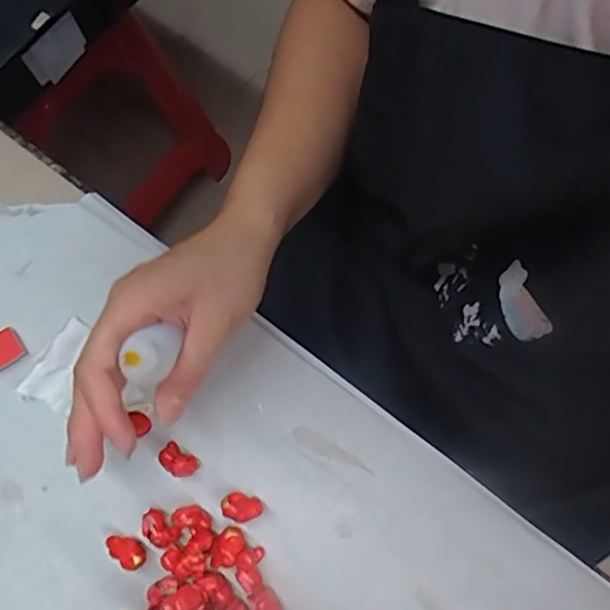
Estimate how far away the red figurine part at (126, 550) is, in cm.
30.5
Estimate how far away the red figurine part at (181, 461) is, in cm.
31.2
